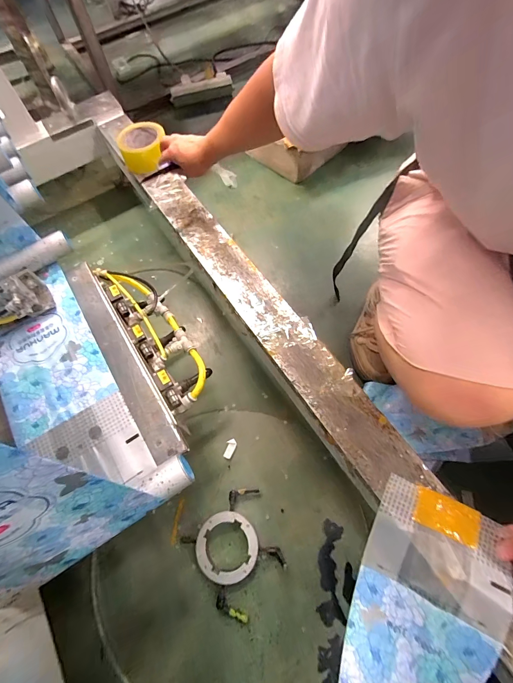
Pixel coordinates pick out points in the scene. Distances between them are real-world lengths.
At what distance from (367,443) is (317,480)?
0.656ft

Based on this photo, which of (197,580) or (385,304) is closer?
(385,304)

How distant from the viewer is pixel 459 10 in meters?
0.169

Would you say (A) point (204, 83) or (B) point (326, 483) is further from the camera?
(A) point (204, 83)

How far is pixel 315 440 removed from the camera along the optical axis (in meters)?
0.606

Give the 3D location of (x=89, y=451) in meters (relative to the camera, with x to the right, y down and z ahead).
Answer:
(-0.230, 0.153, 0.403)

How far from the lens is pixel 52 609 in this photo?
519mm

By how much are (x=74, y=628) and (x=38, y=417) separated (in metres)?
0.416

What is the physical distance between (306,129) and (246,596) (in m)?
0.668

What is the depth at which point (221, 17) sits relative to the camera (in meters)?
1.491

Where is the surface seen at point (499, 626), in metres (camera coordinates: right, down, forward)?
(0.267, 0.316, 0.330)

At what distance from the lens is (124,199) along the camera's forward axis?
3.115ft

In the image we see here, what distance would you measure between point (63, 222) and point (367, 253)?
89.0 cm

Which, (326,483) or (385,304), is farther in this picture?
(326,483)

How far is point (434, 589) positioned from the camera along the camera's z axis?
353 mm

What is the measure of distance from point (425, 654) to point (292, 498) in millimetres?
264

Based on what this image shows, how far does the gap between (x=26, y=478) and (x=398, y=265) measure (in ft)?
1.413

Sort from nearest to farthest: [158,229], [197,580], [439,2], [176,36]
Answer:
[439,2] < [197,580] < [158,229] < [176,36]

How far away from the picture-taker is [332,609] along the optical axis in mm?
492

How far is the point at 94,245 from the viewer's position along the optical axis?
2.883ft

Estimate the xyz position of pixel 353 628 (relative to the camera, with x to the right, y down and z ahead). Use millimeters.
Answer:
(114, 343, 350)

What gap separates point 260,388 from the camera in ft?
2.190

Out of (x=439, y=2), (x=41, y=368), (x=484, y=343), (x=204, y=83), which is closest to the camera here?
(x=439, y=2)
